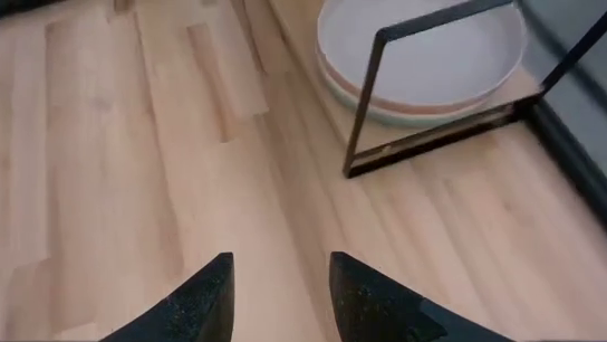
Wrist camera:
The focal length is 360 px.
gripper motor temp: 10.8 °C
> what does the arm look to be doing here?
Probably handling round dishes at a dark-framed rack, though the gripper isn't holding anything visible yet.
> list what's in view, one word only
plates
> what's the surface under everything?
It's a light wood surface made of joined strips.
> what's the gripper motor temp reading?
The gripper motor temp reads 10.8 °C.
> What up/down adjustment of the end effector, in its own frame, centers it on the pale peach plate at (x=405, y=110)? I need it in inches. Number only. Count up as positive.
0.9
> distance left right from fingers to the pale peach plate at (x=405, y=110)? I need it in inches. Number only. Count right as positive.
4.8
